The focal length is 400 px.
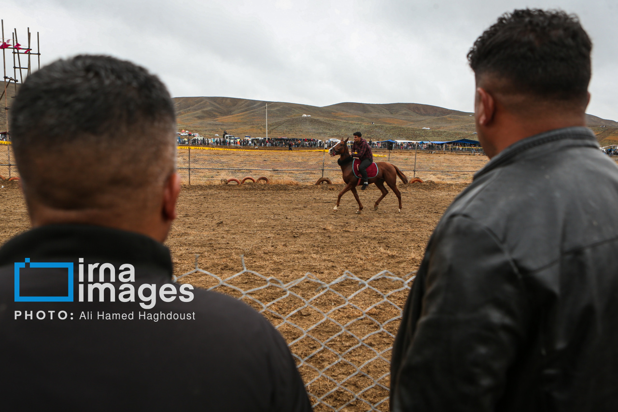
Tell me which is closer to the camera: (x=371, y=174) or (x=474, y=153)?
(x=371, y=174)

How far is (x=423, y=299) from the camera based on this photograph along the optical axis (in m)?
1.21

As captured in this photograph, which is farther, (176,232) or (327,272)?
(176,232)

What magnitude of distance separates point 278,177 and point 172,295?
20.6m

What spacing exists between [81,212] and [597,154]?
4.65 ft

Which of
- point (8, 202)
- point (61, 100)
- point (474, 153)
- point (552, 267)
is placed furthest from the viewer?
point (474, 153)

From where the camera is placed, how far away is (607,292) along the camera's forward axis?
1.05 meters

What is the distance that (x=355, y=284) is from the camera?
17.6 feet

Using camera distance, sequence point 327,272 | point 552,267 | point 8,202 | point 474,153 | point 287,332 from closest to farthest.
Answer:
point 552,267 → point 287,332 → point 327,272 → point 8,202 → point 474,153

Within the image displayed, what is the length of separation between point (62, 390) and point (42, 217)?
14.0 inches

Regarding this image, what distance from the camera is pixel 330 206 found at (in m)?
11.9

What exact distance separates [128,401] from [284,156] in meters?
37.5

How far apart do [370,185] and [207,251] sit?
12.3 m

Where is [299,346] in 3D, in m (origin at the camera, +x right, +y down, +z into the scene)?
(-0.09, 1.33, 3.78)

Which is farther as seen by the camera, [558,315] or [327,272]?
[327,272]

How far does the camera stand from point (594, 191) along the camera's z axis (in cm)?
111

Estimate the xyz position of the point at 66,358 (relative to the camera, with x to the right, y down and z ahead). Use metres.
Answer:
(-0.44, 0.28, 0.73)

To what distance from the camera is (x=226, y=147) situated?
56594mm

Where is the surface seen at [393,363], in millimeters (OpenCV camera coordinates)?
(293, 549, 1390)

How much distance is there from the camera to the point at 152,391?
2.47 ft

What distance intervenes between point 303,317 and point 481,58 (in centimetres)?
348

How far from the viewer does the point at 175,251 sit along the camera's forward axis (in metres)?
6.77

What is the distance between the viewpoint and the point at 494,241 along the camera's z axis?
105cm
